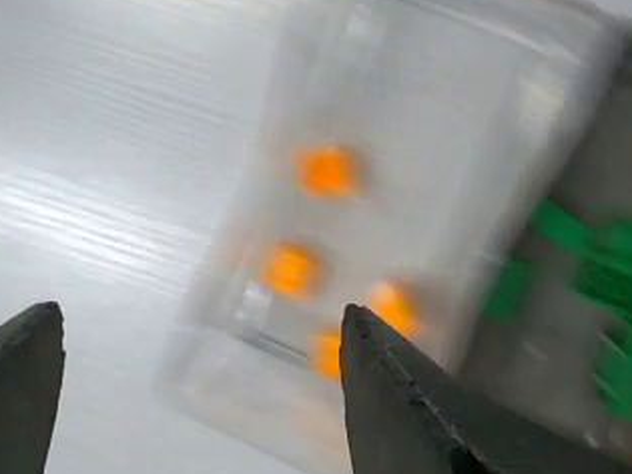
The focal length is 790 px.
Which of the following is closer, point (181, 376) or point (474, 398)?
point (474, 398)

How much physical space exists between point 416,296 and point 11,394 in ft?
0.69

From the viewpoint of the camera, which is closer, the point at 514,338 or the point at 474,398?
the point at 474,398

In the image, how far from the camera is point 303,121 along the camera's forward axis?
0.985ft

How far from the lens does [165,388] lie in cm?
33.1

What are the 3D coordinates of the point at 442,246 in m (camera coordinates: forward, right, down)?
(0.301, 0.046, 0.003)

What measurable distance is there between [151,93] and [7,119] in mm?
66

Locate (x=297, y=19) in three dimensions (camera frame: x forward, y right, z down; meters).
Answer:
(0.293, -0.007, -0.081)

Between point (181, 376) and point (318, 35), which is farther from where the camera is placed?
point (181, 376)

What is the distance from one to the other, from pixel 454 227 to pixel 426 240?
0.01 meters

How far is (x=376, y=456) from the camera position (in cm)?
11.2

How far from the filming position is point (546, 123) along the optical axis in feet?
0.94

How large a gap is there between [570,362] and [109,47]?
21.3 cm

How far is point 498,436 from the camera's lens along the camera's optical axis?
87 millimetres

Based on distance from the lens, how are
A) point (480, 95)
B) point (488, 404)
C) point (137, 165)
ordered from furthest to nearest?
point (137, 165)
point (480, 95)
point (488, 404)

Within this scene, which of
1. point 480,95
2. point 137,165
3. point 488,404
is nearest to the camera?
point 488,404

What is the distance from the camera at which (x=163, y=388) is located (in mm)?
331

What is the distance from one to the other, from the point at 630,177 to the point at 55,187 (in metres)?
0.22

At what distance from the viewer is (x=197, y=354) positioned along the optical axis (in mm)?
326

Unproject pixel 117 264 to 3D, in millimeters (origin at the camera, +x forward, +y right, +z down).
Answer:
(324, -83, 11)

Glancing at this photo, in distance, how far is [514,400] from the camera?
1.009 ft

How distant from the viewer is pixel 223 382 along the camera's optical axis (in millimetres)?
327

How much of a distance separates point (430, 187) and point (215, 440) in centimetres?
13.8
